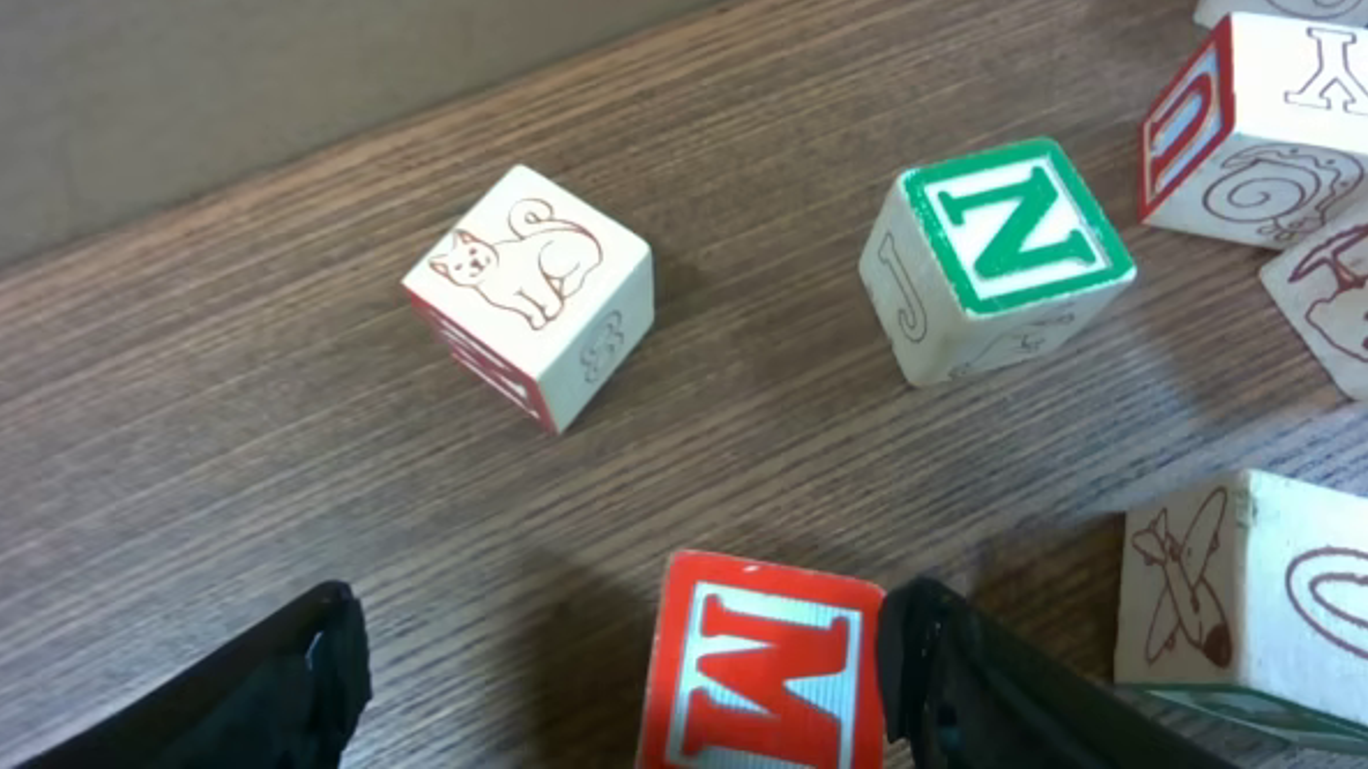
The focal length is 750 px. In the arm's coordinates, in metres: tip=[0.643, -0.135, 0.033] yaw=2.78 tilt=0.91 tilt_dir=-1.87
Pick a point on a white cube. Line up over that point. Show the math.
White cube: pixel (1246, 564)
Where the gripper would land: (643, 646)
Gap right in the image ~ 0.084 m
Gap up in the image ~ 0.008 m
Image right, in the arm's axes = (cos(yaw), sin(yaw)) = (cos(2.78), sin(2.78)) = (-0.935, 0.354)
Image up, in the arm's axes = (-sin(yaw), cos(yaw)) = (-0.354, -0.935)
Move = gap right * image right + gap up * image up = 0.084 * (-0.935, 0.354) + 0.008 * (-0.354, -0.935) = (-0.081, 0.022) m
New position = tip + move = (0.643, -0.135) + (-0.081, 0.022) = (0.562, -0.113) m
Length of the move = sqrt((-0.081)**2 + 0.022**2) = 0.084 m
Lined up before moving (within 0.02 m)? 0.084 >= 0.02, so no
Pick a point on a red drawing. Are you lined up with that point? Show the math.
Red drawing: pixel (528, 271)
Where the gripper would land: (643, 646)
Gap right in the image ~ -0.018 m
Gap up in the image ~ 0.056 m
Image right, in the arm's axes = (cos(yaw), sin(yaw)) = (cos(2.78), sin(2.78)) = (-0.935, 0.354)
Image up, in the arm's axes = (-sin(yaw), cos(yaw)) = (-0.354, -0.935)
Move = gap right * image right + gap up * image up = -0.018 * (-0.935, 0.354) + 0.056 * (-0.354, -0.935) = (-0.003, -0.059) m
New position = tip + move = (0.643, -0.135) + (-0.003, -0.059) = (0.640, -0.194) m
Length of the move = sqrt((-0.003)**2 + (-0.059)**2) = 0.059 m
Lined up (within 0.02 m)? 0.059 >= 0.02, so no
